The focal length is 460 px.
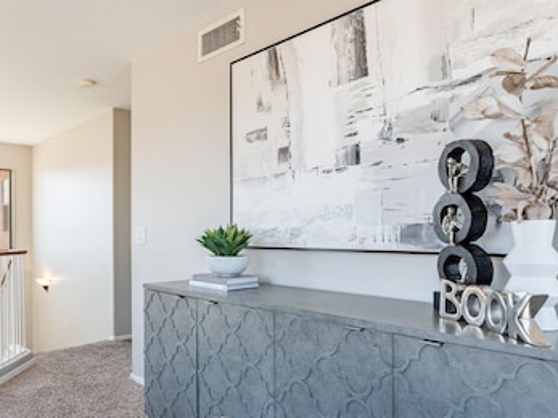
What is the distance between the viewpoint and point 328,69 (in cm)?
217

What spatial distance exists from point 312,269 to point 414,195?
1.95ft

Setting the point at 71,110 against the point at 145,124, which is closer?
the point at 145,124

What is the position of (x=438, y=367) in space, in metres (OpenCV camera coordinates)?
(0.42, 0.43, 1.34)

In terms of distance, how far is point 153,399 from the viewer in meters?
2.28

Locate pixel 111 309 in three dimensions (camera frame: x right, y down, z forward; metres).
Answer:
(-1.70, 1.02, 4.41)

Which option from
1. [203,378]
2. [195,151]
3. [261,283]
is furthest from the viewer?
[195,151]

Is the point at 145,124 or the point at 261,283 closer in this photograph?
the point at 261,283

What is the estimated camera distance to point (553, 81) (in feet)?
4.68

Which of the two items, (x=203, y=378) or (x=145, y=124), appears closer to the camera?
(x=203, y=378)

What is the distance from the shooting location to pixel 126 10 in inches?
104

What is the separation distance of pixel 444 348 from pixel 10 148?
252 inches

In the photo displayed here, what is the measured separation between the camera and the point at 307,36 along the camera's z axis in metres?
2.27

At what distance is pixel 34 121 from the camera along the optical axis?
4.88 m

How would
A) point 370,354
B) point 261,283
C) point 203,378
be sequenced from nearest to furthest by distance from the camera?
point 370,354
point 203,378
point 261,283

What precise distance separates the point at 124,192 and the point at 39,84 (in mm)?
1317

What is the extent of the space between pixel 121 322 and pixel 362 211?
331 cm

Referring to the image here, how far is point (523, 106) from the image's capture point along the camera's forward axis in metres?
1.59

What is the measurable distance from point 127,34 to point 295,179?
5.27 feet

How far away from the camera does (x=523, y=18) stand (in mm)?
1677

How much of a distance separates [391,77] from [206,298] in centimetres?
117

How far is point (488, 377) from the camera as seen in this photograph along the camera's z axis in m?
1.26

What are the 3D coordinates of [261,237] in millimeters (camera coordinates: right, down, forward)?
(-108, 151, 2429)
